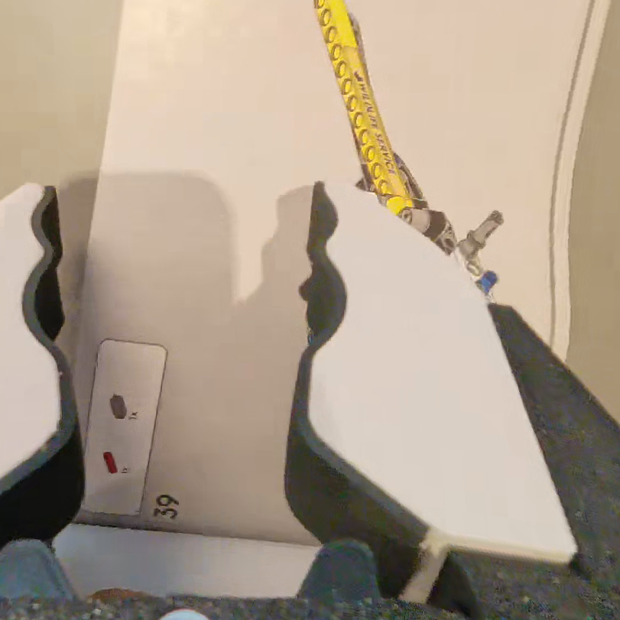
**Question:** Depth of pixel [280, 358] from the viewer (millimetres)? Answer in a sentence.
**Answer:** From where the picture was taken, pixel [280, 358] is about 158 mm away.

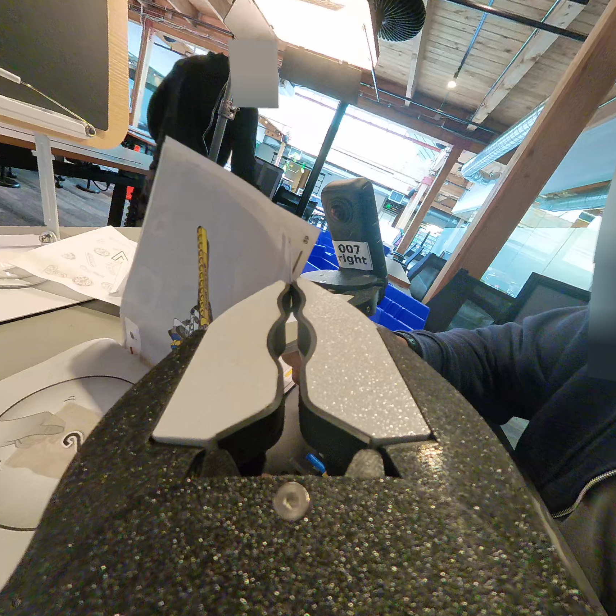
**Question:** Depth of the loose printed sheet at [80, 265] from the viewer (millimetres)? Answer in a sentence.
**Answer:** From where the picture was taken, the loose printed sheet at [80, 265] is about 332 mm away.

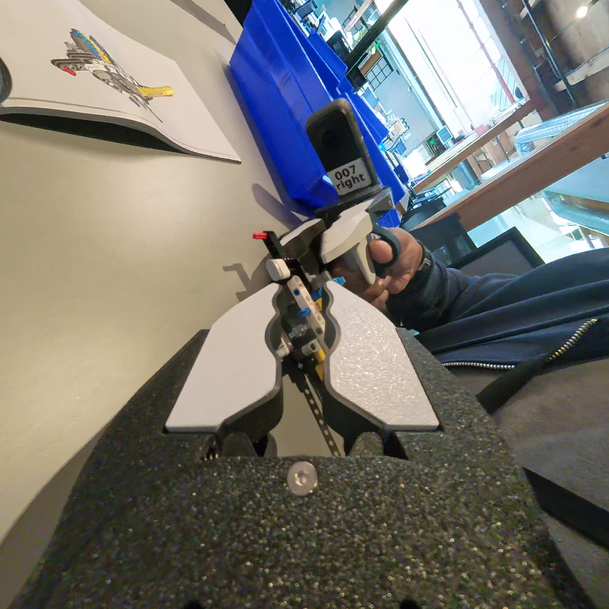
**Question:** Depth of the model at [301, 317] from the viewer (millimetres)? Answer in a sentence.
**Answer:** From where the picture was taken, the model at [301, 317] is about 181 mm away.

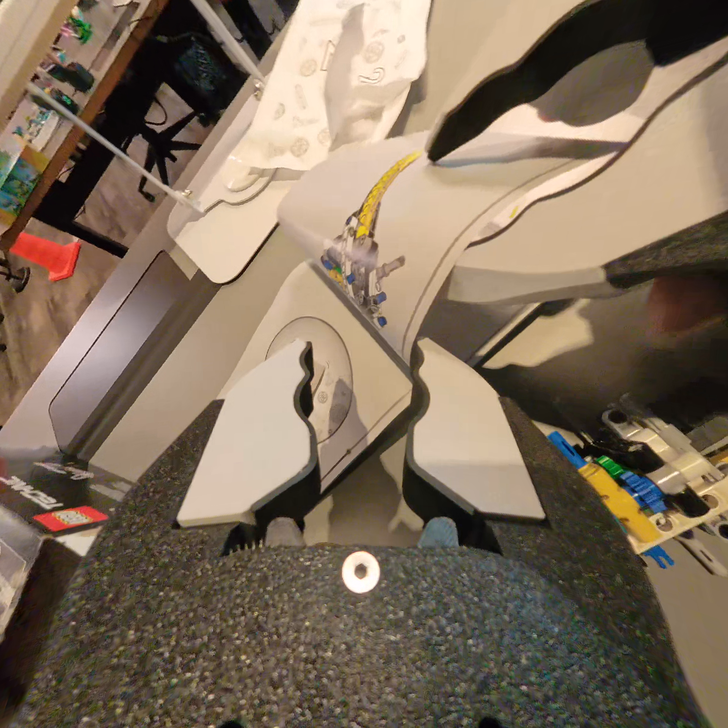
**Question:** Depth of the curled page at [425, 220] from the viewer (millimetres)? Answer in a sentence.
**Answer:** From where the picture was taken, the curled page at [425, 220] is about 111 mm away.

